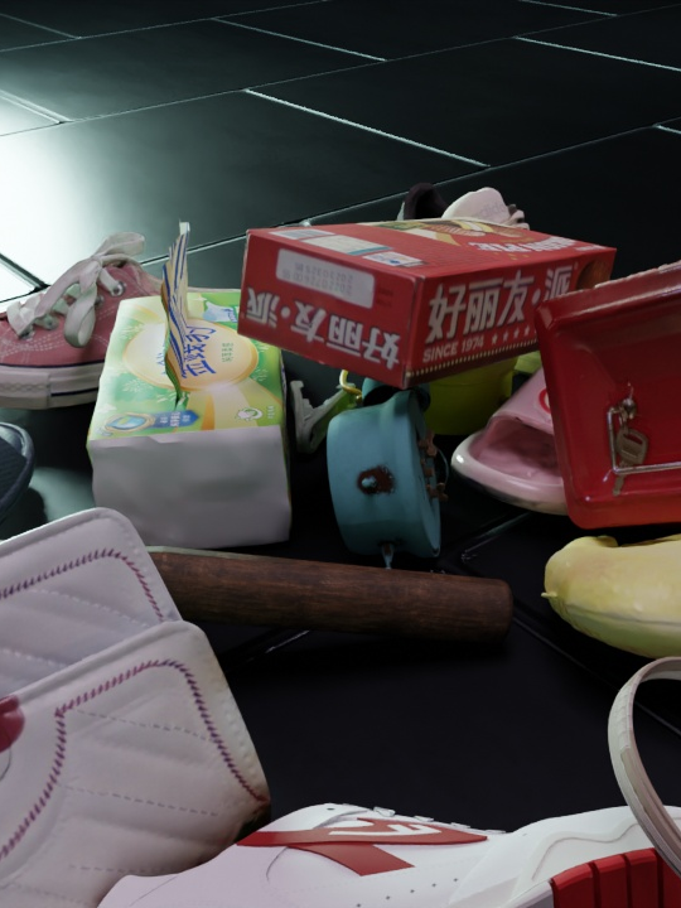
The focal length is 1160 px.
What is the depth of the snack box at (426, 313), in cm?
67.3
